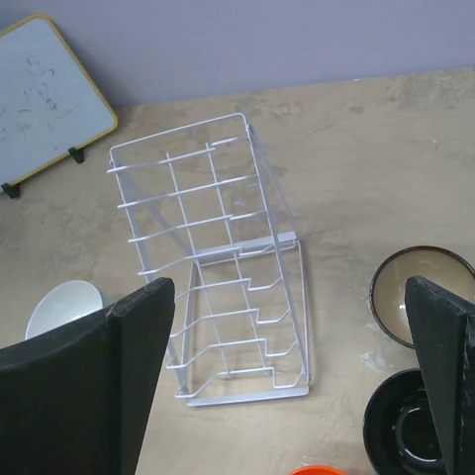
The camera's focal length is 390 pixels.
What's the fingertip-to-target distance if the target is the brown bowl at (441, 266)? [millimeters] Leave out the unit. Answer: 318
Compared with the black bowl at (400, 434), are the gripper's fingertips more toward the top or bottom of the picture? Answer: top
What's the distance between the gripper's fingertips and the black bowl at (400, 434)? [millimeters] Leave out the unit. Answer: 313
